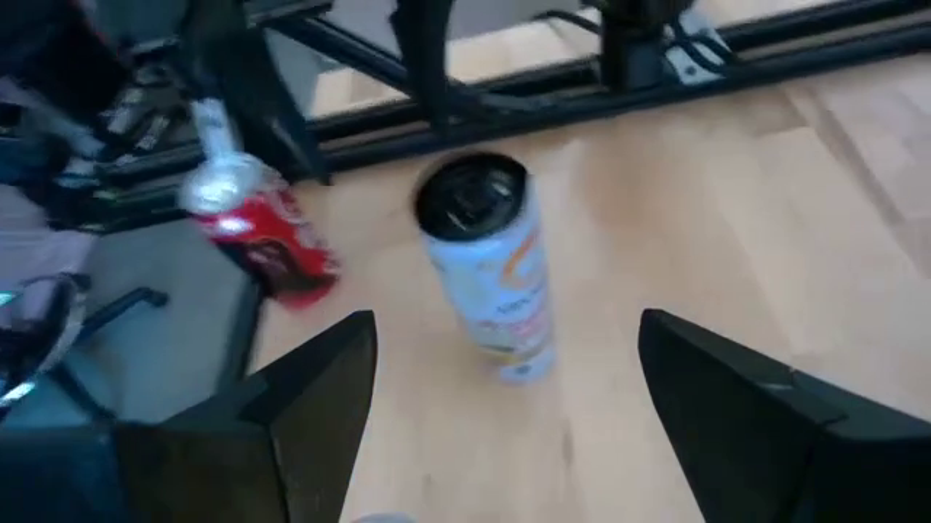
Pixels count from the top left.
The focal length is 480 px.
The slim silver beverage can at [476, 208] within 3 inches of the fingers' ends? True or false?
False
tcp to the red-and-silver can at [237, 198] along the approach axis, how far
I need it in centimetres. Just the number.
20.0
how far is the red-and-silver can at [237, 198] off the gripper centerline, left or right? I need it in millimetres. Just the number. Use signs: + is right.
-155
